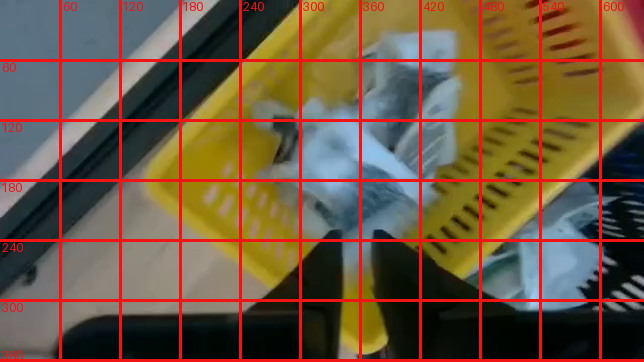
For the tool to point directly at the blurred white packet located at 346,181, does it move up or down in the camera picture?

up

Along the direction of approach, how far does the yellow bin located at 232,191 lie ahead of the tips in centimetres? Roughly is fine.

3

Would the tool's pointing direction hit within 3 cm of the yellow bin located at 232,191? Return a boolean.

false

